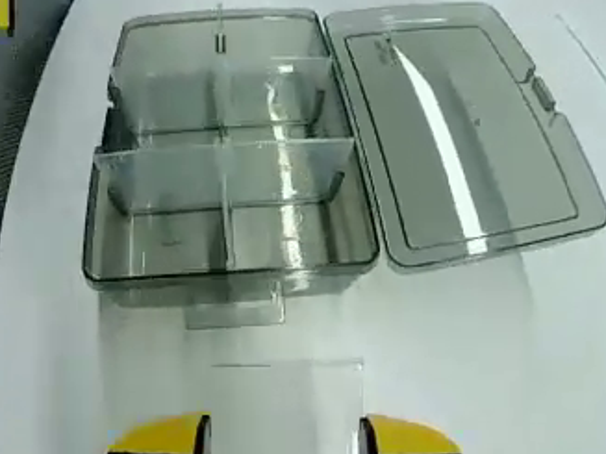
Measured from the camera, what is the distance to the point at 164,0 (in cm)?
27.9

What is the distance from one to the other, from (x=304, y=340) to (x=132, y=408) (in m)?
0.088

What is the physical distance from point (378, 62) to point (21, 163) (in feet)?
0.750

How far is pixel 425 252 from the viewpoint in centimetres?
16.0

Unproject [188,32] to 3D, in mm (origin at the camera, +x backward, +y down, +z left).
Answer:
(-210, -119, 67)

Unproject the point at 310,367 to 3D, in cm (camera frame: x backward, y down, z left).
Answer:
(-17.5, 6.6, -0.4)

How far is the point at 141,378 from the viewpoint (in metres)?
0.160

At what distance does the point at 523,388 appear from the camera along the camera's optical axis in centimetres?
18.3

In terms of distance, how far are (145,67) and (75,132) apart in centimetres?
6.2

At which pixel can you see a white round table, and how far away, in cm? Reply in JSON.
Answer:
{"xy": [538, 403], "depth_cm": 18.0}

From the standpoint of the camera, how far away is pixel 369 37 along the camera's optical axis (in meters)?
0.221

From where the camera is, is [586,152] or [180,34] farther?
[586,152]

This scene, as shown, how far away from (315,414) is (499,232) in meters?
0.118

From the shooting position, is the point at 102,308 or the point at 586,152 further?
the point at 586,152

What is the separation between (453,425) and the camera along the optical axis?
0.170 meters

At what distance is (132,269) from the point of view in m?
0.181

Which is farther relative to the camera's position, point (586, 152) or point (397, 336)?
point (586, 152)

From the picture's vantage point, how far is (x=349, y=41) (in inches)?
8.68
